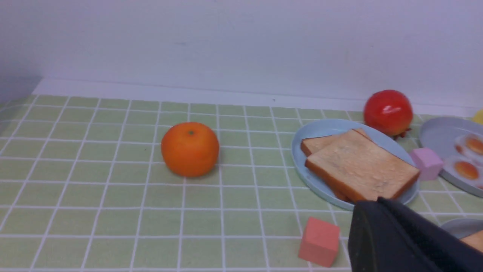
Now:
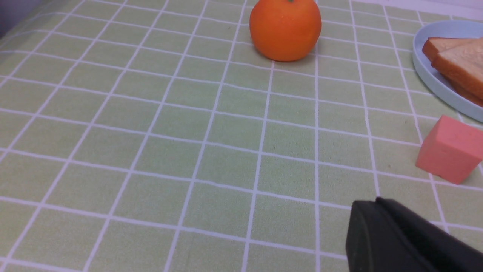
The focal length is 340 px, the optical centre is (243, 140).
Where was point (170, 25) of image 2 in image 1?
[93, 154]
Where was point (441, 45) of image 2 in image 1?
[312, 144]
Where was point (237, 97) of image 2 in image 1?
[156, 219]
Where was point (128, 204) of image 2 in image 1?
out of view
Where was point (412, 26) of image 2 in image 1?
[293, 125]
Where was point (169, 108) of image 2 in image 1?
[98, 241]
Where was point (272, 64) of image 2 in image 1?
[184, 180]
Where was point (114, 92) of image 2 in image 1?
[49, 233]
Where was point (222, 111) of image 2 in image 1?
[144, 235]
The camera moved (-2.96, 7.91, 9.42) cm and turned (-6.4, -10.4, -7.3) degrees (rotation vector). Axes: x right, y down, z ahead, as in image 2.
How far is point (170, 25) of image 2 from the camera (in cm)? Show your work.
Same point in image 1: (93, 154)
Lens distortion: small
Corrected for the turn = (93, 154) rotated by (6.4, 10.4, 7.3) degrees = (163, 102)
Parallax in y = 102 - 25 = 77 px
Pixels from centre = 102 - 140 = -38 px
Depth = (focal length · move down - pixels from centre · move ahead) / parallax = (340 · 7.91 - (-38) · 9.42) / 77 = (2689.4 - (-357.96)) / 77 = 3047.36 / 77 = 39.6 cm
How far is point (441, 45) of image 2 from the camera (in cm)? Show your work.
Same point in image 1: (312, 144)
Lens distortion: small
Corrected for the turn = (312, 144) rotated by (6.4, 10.4, 7.3) degrees = (381, 118)
Parallax in y = 118 - 45 = 73 px
Pixels from centre = 118 - 140 = -22 px
Depth = (focal length · move down - pixels from centre · move ahead) / parallax = (340 · 7.91 - (-22) · 9.42) / 73 = (2689.4 - (-207.24)) / 73 = 2896.64 / 73 = 39.7 cm
